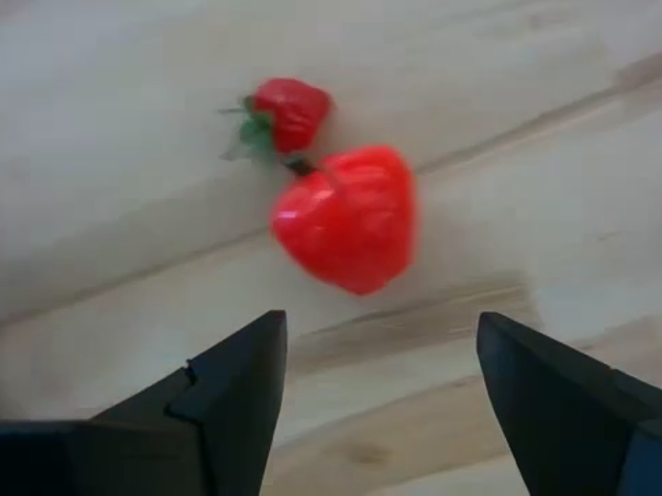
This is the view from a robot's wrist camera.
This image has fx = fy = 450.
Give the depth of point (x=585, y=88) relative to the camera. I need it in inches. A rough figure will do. 8
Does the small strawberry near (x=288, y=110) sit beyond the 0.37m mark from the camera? no
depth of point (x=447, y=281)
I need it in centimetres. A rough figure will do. 21
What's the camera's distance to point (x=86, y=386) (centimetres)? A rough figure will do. 24
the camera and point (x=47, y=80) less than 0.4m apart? yes
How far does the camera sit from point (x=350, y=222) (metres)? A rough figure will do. 0.16
